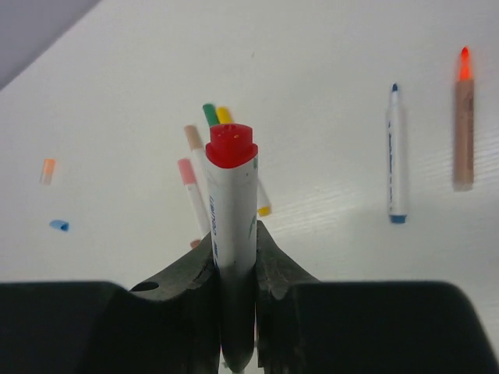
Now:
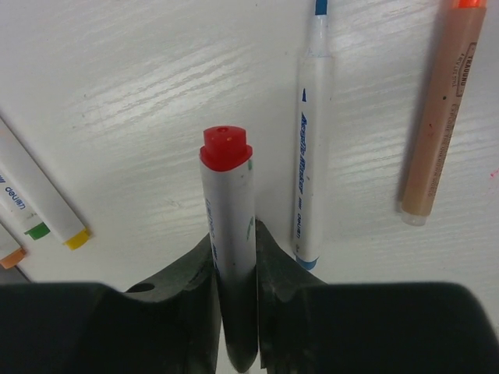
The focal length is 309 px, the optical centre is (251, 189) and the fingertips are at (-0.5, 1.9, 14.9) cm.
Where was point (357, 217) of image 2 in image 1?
[429, 191]
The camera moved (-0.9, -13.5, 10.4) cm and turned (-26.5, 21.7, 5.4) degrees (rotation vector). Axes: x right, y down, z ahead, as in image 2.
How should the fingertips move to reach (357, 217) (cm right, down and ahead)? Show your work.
Match in image 1: (429, 191)
Lens distortion: small
With the camera's turn undone = (429, 191) rotated by (26.5, -21.7, -5.4) degrees = (298, 34)
Parallax in y = 34 - 217 = -183 px
Pixels from centre = 34 - 189 = -155 px
Depth = (focal length * move down - pixels from centre * move ahead) / parallax = (309 * (-13.5) - (-155) * 10.4) / (-183) = (-4171.5 - (-1612)) / (-183) = -2559.5 / (-183) = 14.0 cm
Right of the camera = (x - centre x) * depth / focal length = (357 - 251) * 14.0 / 309 = 4.8 cm
Down from the camera = (y - centre y) * depth / focal length = (217 - 189) * 14.0 / 309 = 1.3 cm
From the fingertips = (right, down, depth) - fingertips = (4.8, 1.3, 14.0) - (-0.5, 1.9, 14.9) = (5.3, -0.6, -0.9) cm
Between the fingers? no
